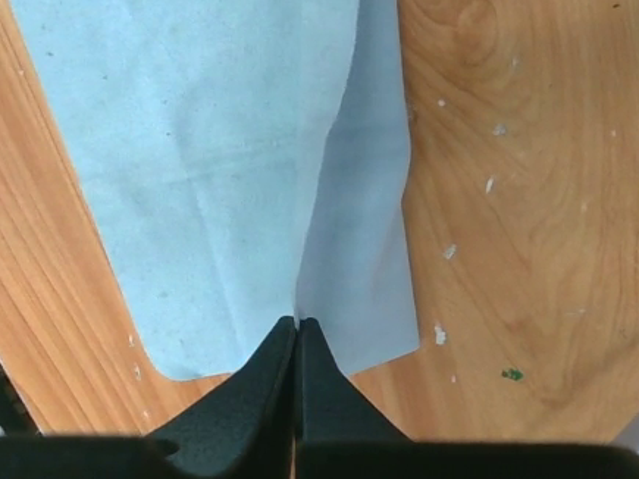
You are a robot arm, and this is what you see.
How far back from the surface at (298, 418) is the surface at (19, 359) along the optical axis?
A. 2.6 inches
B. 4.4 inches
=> B. 4.4 inches
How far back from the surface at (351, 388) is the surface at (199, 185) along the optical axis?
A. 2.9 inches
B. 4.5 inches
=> A. 2.9 inches
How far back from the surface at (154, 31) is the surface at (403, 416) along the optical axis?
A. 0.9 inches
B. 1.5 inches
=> B. 1.5 inches
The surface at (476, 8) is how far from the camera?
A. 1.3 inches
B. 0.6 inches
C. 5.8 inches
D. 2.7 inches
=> C. 5.8 inches
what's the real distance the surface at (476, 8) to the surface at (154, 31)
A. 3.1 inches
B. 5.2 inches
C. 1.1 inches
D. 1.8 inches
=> A. 3.1 inches
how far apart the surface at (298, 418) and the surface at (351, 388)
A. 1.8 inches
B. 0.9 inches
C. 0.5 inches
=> C. 0.5 inches
